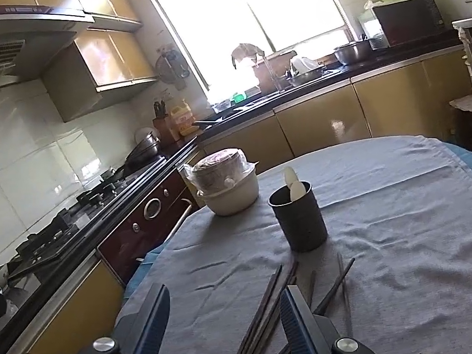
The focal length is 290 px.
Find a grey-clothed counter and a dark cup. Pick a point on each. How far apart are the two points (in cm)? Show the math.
Grey-clothed counter: pixel (425, 273), depth ≈ 30.0 cm
Dark cup: pixel (299, 219), depth ≈ 45.7 cm
Difference across the image ≈ 15.6 cm
Depth difference = 45.7 - 30.0 = 15.7 cm
Distance = sqrt(difference across the image^2 + depth difference^2) = sqrt(15.6^2 + 15.7^2) = 22.1 cm
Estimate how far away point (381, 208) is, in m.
0.468
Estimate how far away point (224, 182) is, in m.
0.732
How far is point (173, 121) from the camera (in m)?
1.923
